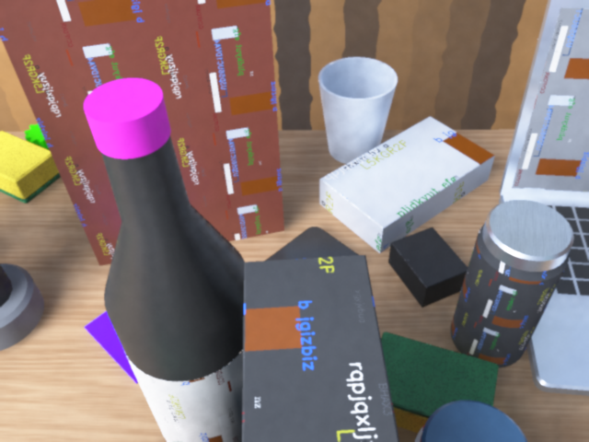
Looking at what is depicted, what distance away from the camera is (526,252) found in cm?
37.0

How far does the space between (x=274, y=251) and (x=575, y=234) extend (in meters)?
0.290

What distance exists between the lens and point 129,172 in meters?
0.228

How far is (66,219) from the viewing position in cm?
60.1

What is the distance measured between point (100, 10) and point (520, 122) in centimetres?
38.0

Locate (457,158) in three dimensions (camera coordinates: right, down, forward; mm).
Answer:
(170, -65, 594)

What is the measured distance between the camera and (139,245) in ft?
0.843

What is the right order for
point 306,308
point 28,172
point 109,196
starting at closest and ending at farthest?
point 306,308
point 109,196
point 28,172

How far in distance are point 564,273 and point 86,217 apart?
0.433m

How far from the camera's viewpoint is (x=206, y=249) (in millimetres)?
272

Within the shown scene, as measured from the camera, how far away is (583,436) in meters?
0.426

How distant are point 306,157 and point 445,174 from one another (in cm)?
16.4

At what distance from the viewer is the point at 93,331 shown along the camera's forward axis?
1.643 ft

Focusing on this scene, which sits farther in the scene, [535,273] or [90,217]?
[90,217]

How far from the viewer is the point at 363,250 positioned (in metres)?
0.559

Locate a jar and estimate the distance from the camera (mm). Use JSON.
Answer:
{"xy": [510, 280], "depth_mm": 384}

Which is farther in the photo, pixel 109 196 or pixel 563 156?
pixel 563 156

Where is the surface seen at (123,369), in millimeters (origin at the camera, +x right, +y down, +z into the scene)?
(-142, 124, 476)

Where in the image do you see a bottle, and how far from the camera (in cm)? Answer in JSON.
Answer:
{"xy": [168, 273], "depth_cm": 26.2}
